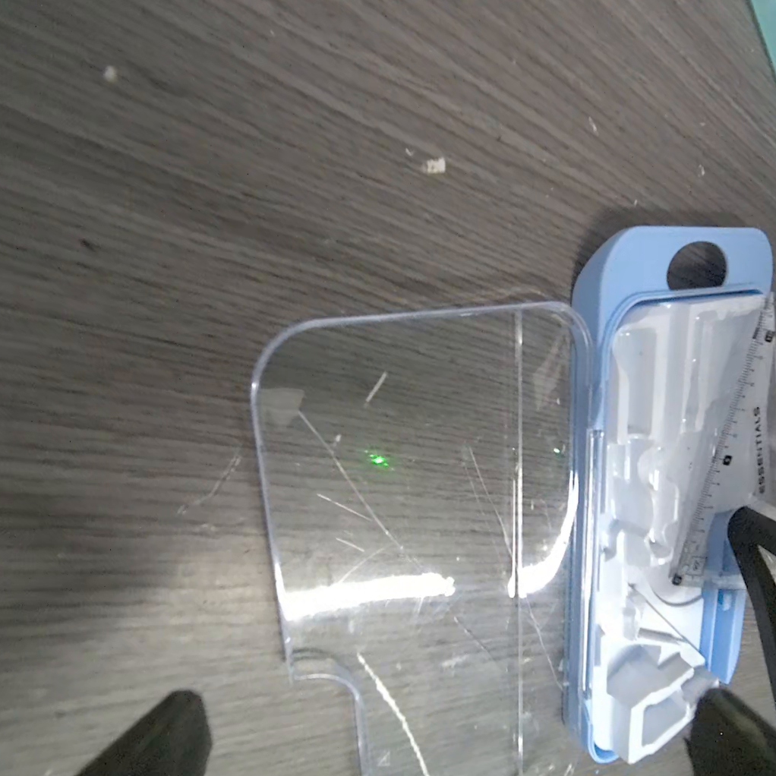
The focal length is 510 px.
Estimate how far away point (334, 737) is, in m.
0.151
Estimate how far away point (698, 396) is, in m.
0.185
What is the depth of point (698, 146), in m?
0.191
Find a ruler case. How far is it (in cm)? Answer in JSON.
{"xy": [628, 262], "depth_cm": 16.0}
